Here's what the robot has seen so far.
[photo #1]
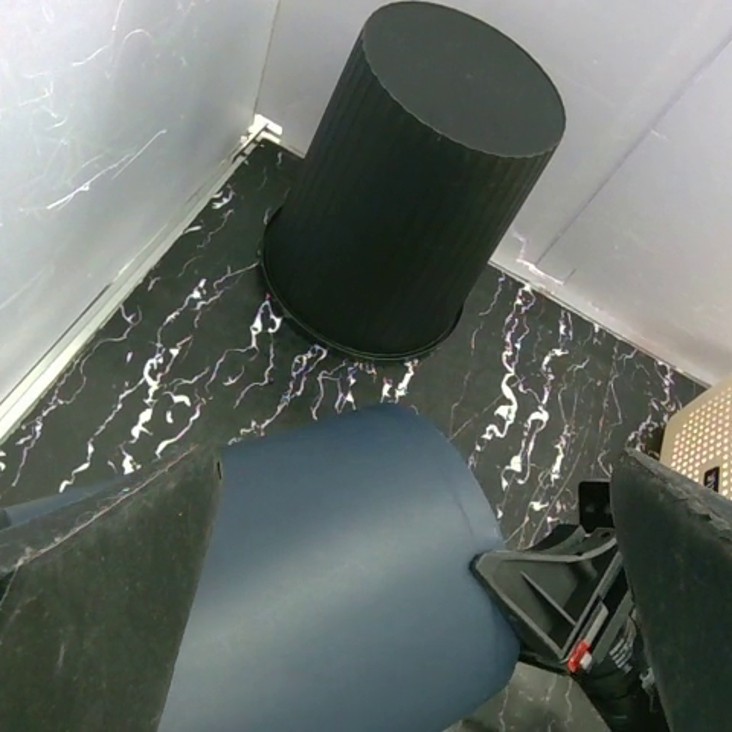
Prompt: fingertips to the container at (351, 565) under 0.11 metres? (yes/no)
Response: No

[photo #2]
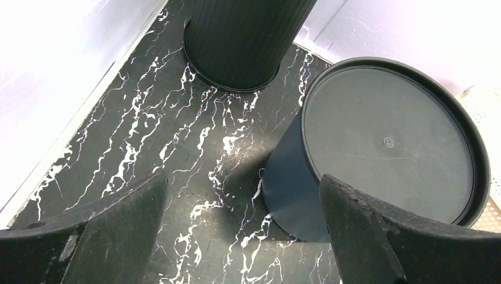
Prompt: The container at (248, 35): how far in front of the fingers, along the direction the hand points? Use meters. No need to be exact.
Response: 0.34

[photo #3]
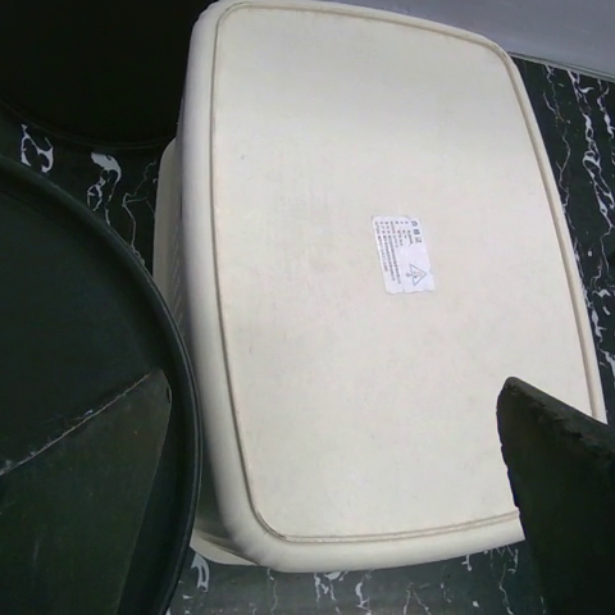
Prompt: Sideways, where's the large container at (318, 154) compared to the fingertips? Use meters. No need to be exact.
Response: left: 0.01

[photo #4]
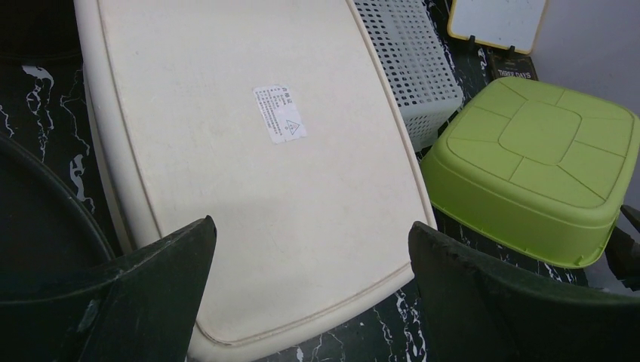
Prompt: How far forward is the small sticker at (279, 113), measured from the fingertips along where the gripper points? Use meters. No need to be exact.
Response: 0.12

